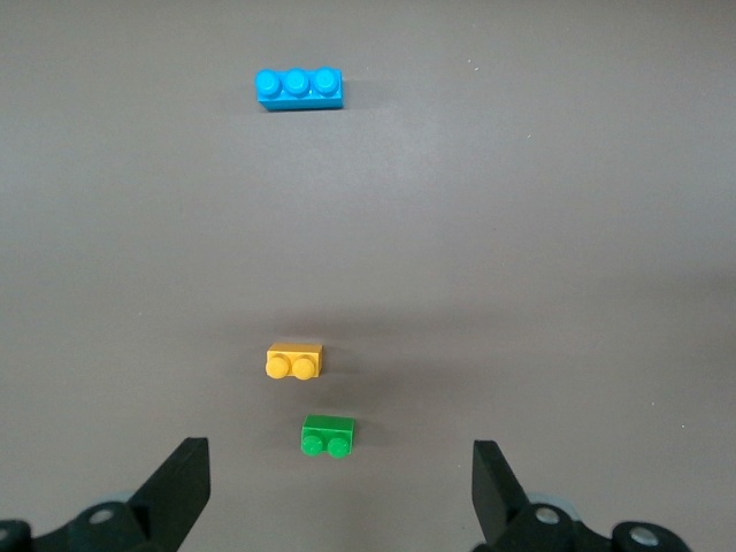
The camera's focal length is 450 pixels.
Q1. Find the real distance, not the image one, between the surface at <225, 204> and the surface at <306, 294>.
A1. 0.150m

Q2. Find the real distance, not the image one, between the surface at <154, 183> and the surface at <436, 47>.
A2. 0.379m

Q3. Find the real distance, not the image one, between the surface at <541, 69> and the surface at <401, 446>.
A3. 0.505m

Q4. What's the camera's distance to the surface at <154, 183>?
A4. 0.547m

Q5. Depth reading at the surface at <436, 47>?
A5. 0.524m

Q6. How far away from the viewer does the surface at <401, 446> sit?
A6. 0.594m

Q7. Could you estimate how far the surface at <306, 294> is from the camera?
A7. 0.566m

